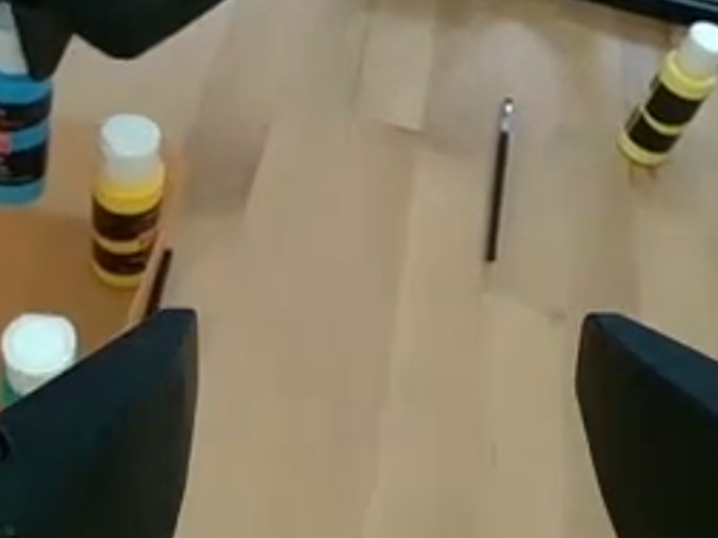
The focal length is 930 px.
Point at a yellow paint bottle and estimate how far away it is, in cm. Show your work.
Position in the image: (682, 84)
Endpoints: (635, 162), (716, 27)
Span in the image = √((716 − 635)² + (162 − 27)²) = 157 px
True span ≈ 10.1 cm
Depth = focal length × true span ÷ span in the image = 930 × 10.1 ÷ 157 = 59.8 cm
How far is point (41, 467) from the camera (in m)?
0.07
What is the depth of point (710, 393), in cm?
8.2
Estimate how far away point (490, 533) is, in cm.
43.2
